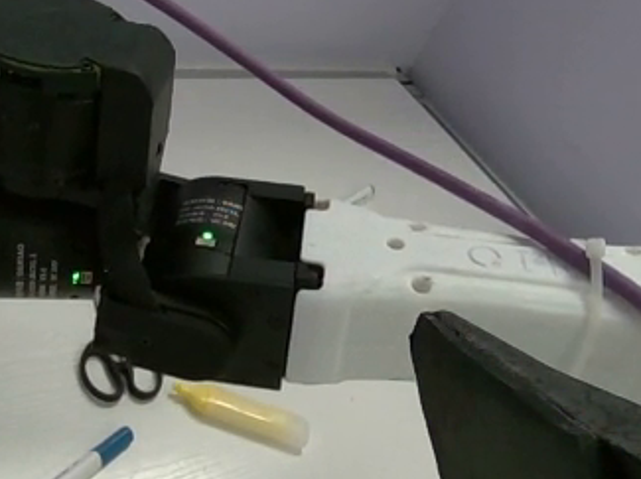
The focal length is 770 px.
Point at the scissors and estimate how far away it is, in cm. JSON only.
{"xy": [117, 393], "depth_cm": 52.4}
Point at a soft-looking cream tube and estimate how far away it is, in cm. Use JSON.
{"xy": [267, 422], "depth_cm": 54.2}
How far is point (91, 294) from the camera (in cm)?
30.3
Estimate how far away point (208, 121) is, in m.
0.795
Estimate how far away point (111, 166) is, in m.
0.267
